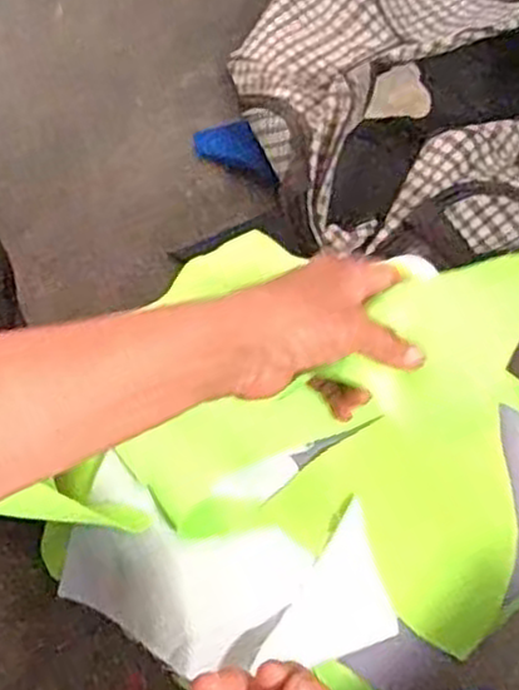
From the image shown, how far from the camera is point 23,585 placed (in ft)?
1.92

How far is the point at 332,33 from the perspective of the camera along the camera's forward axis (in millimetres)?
1063

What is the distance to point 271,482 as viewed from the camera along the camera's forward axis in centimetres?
58.7

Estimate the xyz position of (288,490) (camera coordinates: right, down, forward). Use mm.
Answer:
(20, 97, 586)

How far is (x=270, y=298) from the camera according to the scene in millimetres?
427

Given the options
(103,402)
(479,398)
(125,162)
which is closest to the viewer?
(103,402)

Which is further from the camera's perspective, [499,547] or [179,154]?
[179,154]

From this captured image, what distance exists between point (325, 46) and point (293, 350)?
2.400 feet

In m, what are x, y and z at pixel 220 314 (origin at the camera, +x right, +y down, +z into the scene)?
(-0.019, -0.014, 0.412)

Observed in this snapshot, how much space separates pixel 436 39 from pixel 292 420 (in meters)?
0.63

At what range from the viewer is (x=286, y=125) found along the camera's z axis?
0.96 metres

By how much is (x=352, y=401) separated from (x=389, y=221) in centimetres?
49.9

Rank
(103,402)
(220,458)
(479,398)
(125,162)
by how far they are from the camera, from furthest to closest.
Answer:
(125,162) > (220,458) > (479,398) > (103,402)

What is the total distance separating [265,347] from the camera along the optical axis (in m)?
0.42

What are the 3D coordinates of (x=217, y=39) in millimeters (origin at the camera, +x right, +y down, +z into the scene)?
(-56, -404, 1128)

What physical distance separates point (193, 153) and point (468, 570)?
667 millimetres

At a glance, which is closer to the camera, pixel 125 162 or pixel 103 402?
pixel 103 402

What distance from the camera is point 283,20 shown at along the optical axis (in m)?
1.07

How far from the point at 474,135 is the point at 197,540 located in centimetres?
60.6

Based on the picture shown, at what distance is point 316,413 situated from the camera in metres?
0.60

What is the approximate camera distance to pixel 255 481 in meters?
0.59

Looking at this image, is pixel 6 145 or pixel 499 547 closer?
pixel 499 547

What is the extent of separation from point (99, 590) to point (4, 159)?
656 millimetres
